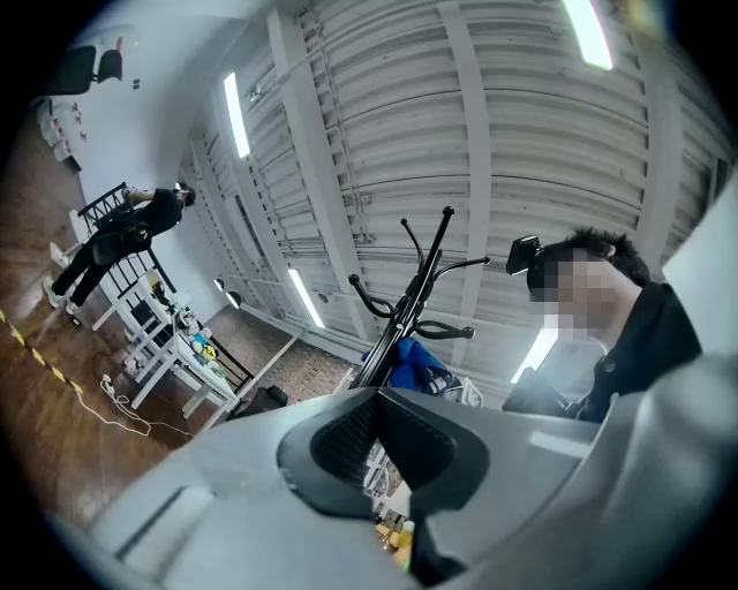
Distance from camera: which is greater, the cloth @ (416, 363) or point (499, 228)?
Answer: Point (499, 228).
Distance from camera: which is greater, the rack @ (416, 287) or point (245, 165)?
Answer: Point (245, 165).
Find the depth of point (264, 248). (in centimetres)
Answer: About 297.1 cm.
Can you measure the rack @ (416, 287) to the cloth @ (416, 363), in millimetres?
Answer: About 153 mm.
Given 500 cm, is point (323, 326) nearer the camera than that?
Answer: Yes.
